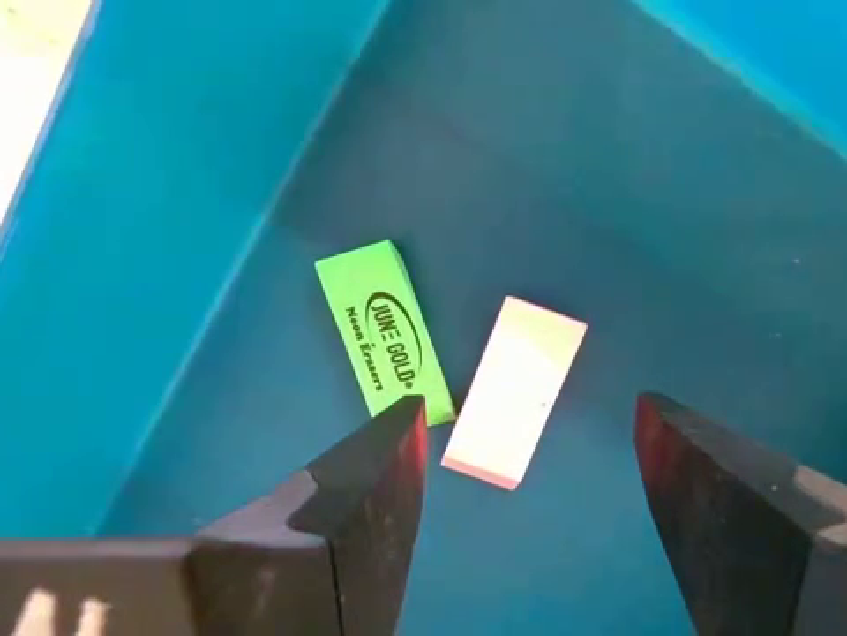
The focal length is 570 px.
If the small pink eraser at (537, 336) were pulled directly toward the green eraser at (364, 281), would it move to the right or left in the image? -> Left.
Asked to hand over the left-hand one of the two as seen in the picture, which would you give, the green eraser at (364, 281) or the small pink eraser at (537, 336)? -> The green eraser.
